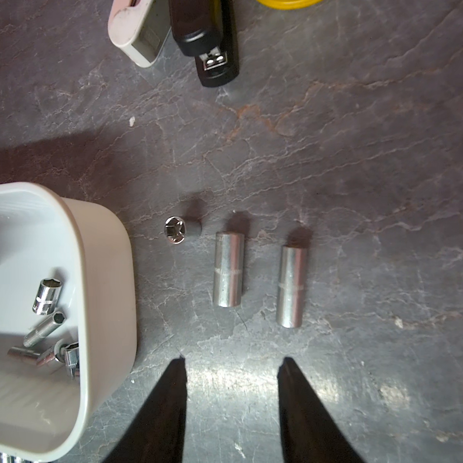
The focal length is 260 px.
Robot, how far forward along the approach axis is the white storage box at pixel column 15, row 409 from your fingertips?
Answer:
Counting only the direction the gripper points, the white storage box is ahead of the jaw tips by 6.0 centimetres.
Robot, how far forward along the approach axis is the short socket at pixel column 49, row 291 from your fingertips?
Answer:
Counting only the direction the gripper points, the short socket at pixel column 49, row 291 is ahead of the jaw tips by 11.8 centimetres.
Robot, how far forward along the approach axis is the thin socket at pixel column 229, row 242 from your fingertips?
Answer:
Counting only the direction the gripper points, the thin socket at pixel column 229, row 242 is ahead of the jaw tips by 8.7 centimetres.
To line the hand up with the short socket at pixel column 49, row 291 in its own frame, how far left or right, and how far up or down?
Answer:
The in-plane displacement from the gripper axis to the short socket at pixel column 49, row 291 amounts to 15.9 centimetres left and 6.1 centimetres down.
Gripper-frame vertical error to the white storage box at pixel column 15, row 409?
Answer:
The TCP, moving up or down in the gripper's own frame to center on the white storage box at pixel column 15, row 409, needs to go 12.3 centimetres down.
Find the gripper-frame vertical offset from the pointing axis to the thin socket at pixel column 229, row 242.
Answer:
In the end effector frame, the vertical misalignment between the approach axis and the thin socket at pixel column 229, row 242 is 0.3 centimetres up.
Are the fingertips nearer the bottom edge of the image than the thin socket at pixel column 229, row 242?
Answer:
Yes.
